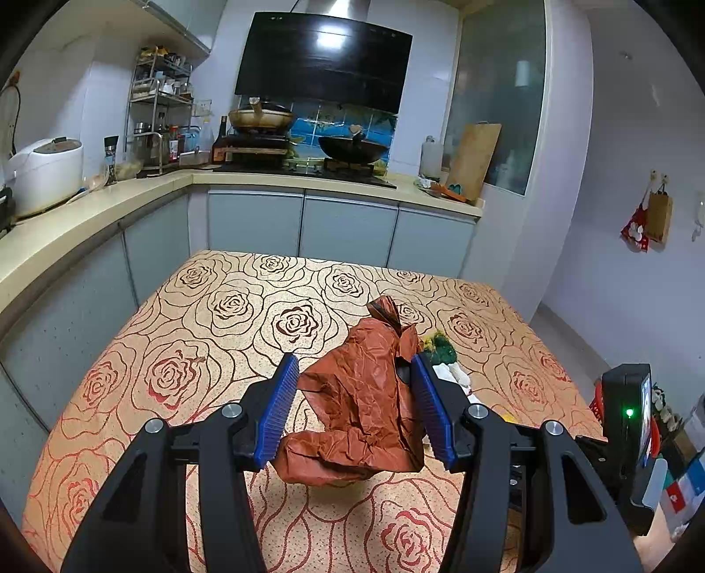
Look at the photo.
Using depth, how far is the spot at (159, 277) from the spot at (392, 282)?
Approx. 68 cm.
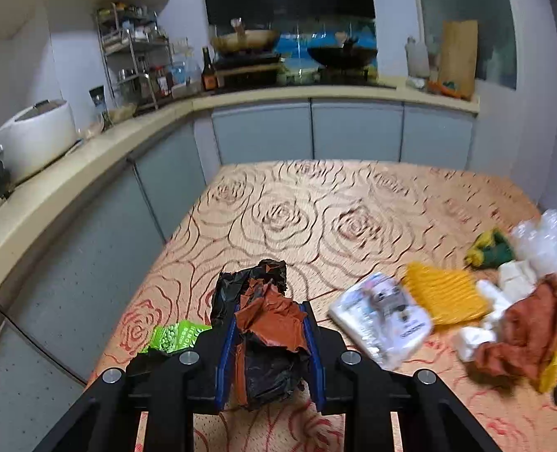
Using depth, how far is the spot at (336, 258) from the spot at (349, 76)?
Approx. 110 cm.
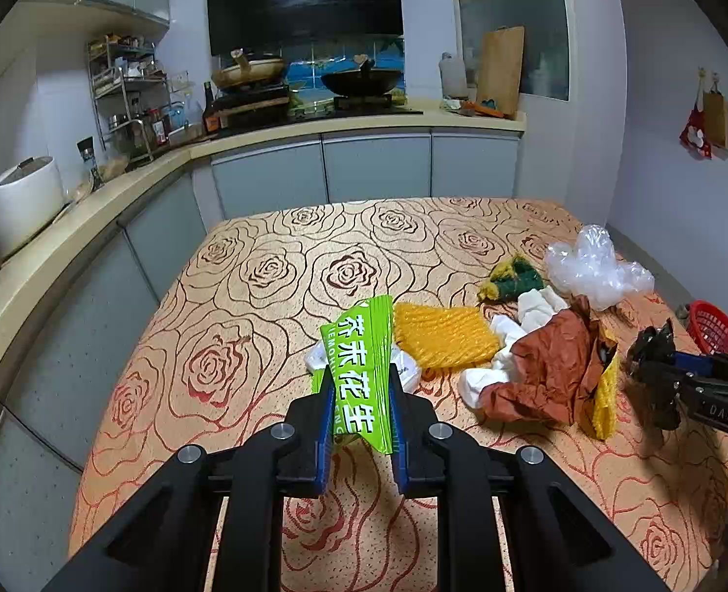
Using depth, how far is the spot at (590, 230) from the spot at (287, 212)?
Approx. 44 cm.
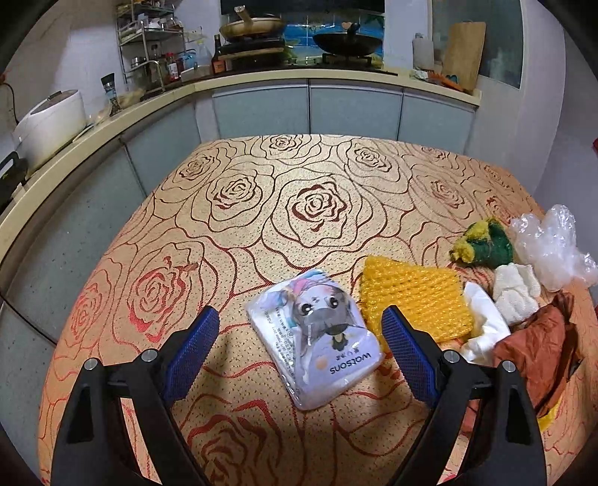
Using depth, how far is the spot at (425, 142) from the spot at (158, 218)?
Approx. 102 cm.
